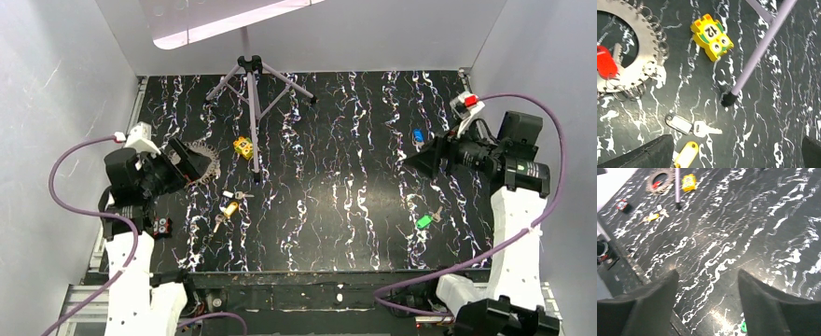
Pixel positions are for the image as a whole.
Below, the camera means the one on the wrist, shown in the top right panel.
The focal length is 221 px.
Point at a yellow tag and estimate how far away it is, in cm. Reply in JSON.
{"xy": [685, 155], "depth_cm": 33.7}
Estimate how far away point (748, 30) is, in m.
0.45
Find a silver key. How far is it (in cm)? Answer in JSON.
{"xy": [706, 127], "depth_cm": 36.8}
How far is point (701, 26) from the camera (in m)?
0.36
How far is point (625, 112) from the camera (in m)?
0.30
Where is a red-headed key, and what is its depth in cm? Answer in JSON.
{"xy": [602, 61], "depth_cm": 28.4}
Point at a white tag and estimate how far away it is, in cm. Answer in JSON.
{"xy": [679, 124], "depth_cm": 34.0}
